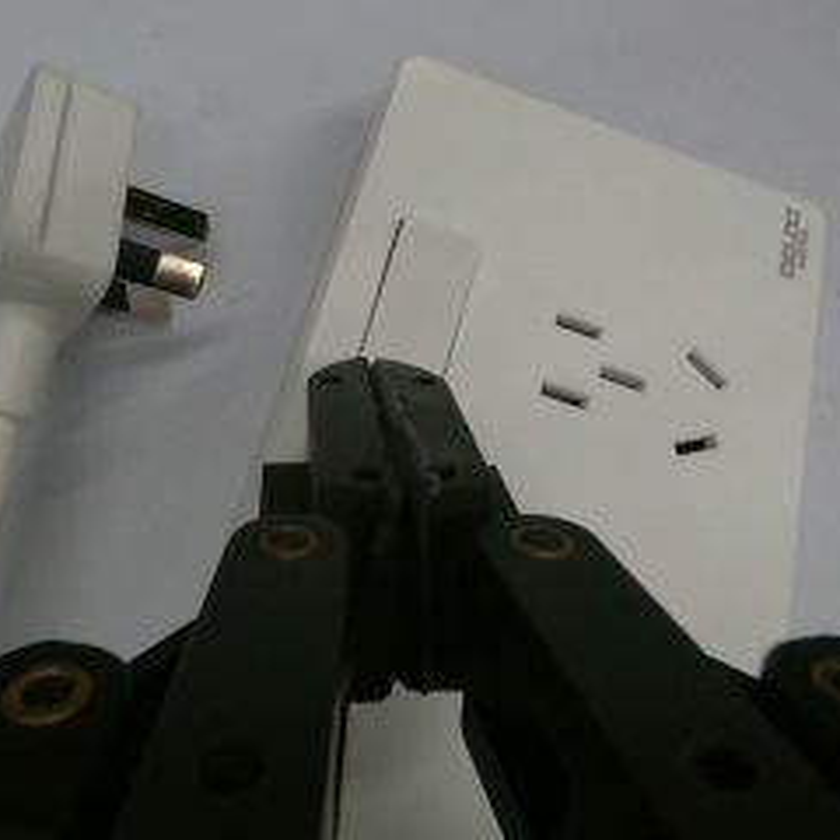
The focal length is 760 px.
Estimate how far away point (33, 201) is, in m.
0.106
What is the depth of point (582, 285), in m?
0.127
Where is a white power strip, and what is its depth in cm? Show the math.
Location: (561, 267)
Endpoints: (329, 266), (804, 446)
Apparent size = √((804 - 329)² + (446 - 266)²) = 508 px
Real size ≈ 8.3 cm
Depth = focal length × real size / apparent size = 760 × 8.3 / 508 = 12.4 cm
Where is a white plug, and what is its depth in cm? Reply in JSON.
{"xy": [57, 267], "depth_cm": 10.8}
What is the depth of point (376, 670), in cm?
8.2
